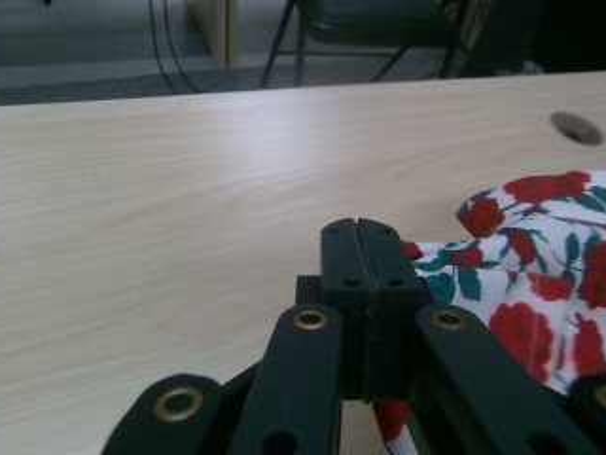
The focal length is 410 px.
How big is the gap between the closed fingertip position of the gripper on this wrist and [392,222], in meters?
0.149

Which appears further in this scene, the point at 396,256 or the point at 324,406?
the point at 396,256

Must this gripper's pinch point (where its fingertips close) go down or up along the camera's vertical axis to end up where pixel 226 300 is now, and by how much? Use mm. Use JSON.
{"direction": "down", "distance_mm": 29}

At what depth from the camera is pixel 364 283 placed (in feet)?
0.262

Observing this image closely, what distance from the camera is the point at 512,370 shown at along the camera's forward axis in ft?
0.188

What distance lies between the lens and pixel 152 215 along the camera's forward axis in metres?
0.233

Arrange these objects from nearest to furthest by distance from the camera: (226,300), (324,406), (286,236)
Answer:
(324,406) → (226,300) → (286,236)

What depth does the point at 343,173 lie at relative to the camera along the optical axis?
27.8cm

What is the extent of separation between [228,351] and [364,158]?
16.7 centimetres

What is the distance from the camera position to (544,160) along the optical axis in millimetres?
324

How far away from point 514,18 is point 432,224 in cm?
130.4

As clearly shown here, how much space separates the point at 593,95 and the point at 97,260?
475 millimetres

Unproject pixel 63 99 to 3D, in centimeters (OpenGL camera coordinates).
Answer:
(-70.7, 37.8, -123.1)

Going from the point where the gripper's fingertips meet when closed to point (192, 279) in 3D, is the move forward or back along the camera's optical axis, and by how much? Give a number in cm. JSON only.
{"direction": "forward", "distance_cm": 9.8}

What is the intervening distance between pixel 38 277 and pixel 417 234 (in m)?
0.206

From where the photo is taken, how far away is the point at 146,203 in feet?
0.781

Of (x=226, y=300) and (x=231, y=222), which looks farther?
(x=231, y=222)

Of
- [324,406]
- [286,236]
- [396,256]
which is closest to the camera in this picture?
[324,406]

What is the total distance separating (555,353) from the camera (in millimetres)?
191

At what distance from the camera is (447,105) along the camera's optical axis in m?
0.355

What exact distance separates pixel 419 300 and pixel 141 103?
27.7 centimetres

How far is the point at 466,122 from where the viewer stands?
34.2 cm

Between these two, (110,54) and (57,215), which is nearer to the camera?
(57,215)

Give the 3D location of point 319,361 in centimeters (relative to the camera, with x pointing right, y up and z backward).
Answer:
(0.2, -2.0, -6.1)

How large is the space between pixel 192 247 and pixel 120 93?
1.253 meters

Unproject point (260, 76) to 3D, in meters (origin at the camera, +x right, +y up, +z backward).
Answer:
(-0.148, 0.529, -1.448)

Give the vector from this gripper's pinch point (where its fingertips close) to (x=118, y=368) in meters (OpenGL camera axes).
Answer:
(-0.093, -0.053, -0.065)
